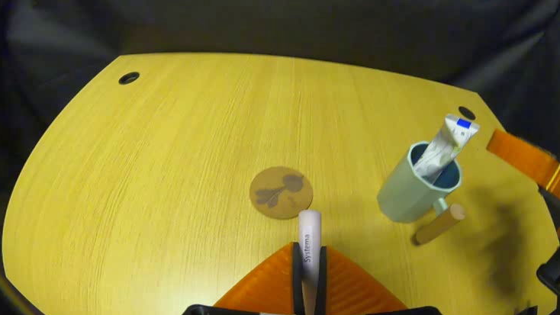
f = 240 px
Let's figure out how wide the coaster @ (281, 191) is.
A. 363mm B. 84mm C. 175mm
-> B.
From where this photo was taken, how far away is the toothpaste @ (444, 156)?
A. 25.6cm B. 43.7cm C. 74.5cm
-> A.
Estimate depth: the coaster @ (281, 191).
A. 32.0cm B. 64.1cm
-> A.
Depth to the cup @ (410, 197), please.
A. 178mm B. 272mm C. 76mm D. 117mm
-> B.
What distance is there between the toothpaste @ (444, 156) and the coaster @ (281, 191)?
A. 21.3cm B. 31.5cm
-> A.
